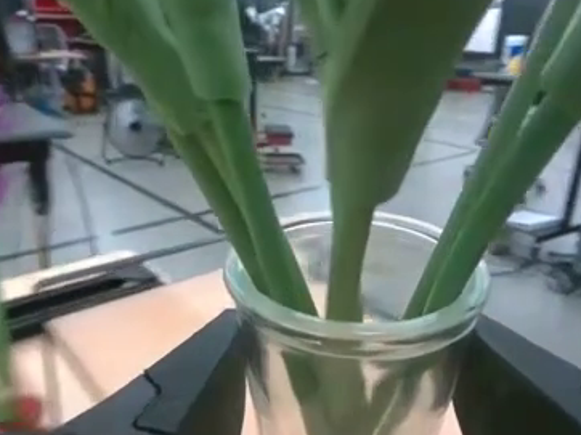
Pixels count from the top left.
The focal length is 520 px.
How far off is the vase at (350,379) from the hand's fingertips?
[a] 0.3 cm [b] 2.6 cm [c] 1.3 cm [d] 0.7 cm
b
